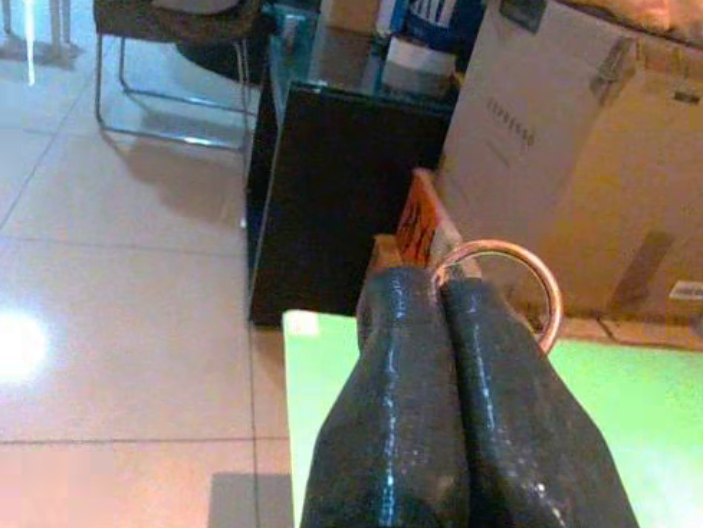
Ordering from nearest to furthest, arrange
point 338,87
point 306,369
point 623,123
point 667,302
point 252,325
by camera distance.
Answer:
1. point 306,369
2. point 623,123
3. point 667,302
4. point 338,87
5. point 252,325

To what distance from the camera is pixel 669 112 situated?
56.6cm

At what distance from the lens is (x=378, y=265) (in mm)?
1020

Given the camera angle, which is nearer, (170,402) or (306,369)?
(306,369)

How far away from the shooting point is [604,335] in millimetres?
701

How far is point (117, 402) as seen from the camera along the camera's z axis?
966mm

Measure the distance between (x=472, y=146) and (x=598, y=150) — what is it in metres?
0.26

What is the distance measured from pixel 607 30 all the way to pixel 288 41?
2.052ft

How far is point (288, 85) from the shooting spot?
2.896 feet

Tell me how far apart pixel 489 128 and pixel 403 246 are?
290 mm

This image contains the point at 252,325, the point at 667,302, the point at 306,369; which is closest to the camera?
the point at 306,369

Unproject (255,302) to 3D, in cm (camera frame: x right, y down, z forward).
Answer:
(-17.8, 7.6, 109.3)

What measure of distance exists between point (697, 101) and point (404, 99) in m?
0.46

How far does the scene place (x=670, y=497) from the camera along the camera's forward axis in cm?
38.9

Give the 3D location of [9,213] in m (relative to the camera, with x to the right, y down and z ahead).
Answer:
(-0.734, -0.108, 1.273)

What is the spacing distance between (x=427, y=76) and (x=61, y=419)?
84.1 centimetres

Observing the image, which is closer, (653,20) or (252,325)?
(653,20)

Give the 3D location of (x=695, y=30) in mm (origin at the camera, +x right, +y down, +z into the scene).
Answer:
(378, -257, 590)

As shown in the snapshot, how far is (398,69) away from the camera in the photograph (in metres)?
1.04

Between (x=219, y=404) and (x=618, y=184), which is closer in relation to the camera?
(x=618, y=184)

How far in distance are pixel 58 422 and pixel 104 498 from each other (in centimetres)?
15.5

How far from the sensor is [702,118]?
0.58 meters

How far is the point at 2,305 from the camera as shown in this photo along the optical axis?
1.07 metres
